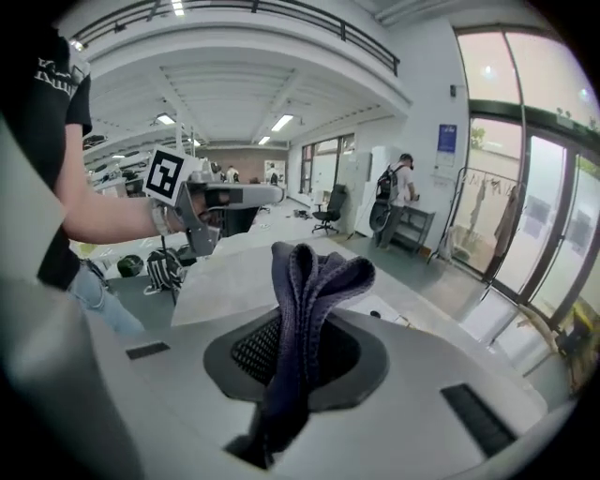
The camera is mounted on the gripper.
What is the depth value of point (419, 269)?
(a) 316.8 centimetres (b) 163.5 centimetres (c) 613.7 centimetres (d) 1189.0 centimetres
b
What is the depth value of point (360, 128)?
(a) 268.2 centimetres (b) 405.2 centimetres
a
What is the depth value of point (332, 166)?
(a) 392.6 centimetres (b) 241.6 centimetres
a
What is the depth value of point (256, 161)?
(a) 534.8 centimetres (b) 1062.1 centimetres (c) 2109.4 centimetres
a
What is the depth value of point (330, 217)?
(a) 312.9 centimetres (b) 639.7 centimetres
a
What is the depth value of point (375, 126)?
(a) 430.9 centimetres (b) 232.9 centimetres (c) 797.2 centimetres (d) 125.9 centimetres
b
